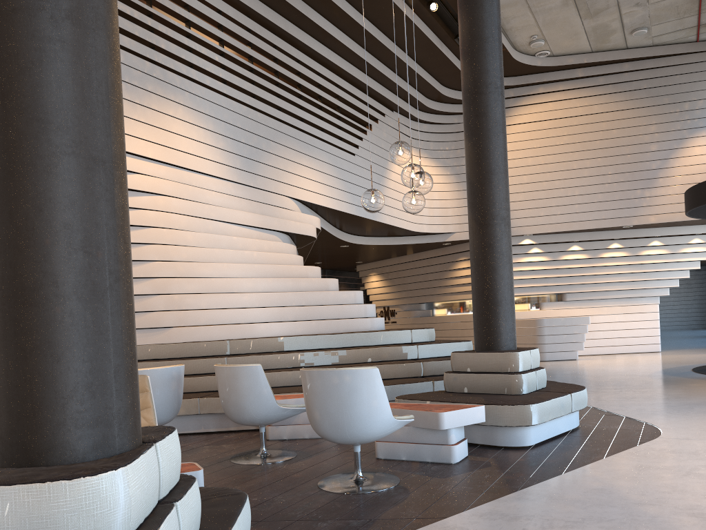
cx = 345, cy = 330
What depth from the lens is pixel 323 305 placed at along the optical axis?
7.81 metres

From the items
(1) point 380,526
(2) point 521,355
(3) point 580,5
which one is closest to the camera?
(1) point 380,526

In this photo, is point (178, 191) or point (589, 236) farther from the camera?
point (589, 236)

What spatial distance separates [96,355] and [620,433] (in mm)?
4586

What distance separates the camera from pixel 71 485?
53.0 inches

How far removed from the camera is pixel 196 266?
6828 millimetres

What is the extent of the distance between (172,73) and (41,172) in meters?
5.97

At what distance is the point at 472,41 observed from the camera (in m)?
5.35

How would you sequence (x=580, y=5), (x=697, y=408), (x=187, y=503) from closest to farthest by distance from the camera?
1. (x=187, y=503)
2. (x=697, y=408)
3. (x=580, y=5)

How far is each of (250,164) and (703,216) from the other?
752 centimetres

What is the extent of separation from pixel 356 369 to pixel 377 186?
27.3 ft

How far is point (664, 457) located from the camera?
13.5ft

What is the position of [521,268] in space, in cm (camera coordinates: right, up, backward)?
(391, 139, -1352)

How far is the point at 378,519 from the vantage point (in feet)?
10.3

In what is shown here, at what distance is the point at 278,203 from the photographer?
27.9 ft

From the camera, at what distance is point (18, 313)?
1.49m

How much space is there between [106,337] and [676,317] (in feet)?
97.2

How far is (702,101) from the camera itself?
11.9 m

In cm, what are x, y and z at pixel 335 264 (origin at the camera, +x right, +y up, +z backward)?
(-30, 188, -1732)

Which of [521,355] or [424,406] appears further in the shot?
[521,355]

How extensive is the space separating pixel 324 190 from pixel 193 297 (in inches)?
145

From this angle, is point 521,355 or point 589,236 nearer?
point 521,355

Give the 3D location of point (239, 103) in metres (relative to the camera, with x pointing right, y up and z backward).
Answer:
(-1.37, 2.92, -7.82)
